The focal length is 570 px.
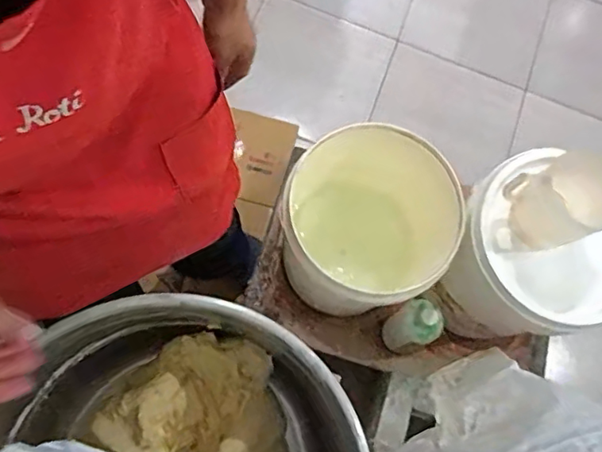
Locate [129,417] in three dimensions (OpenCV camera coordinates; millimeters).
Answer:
(-216, 242, 713)

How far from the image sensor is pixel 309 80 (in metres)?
1.619

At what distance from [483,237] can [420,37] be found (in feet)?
3.175

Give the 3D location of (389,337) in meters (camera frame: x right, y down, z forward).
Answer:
(0.191, 0.240, 1.210)

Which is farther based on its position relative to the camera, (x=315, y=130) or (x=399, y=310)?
(x=315, y=130)

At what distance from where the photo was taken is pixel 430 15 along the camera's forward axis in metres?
1.739

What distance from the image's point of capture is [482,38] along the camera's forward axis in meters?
1.704

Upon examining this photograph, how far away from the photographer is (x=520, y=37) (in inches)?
67.26

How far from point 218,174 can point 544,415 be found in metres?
0.495

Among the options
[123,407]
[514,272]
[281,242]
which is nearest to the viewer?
[123,407]

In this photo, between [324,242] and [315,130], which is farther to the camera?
[315,130]

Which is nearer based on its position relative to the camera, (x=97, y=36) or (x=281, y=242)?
(x=97, y=36)

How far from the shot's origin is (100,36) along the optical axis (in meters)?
0.307

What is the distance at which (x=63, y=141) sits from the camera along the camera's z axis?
1.284 feet

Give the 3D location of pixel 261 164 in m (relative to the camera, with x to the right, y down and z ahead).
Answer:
(-0.102, -0.161, 1.487)

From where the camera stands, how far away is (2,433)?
0.651 m

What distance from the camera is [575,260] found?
948 mm

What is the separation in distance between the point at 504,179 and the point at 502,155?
2.052ft

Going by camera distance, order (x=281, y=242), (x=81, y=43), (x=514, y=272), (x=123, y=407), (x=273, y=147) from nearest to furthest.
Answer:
1. (x=81, y=43)
2. (x=123, y=407)
3. (x=514, y=272)
4. (x=281, y=242)
5. (x=273, y=147)

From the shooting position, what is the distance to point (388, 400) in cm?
113.3

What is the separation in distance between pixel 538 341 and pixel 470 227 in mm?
518

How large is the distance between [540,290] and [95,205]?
69.2 centimetres

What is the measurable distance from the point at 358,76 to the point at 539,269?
0.885m
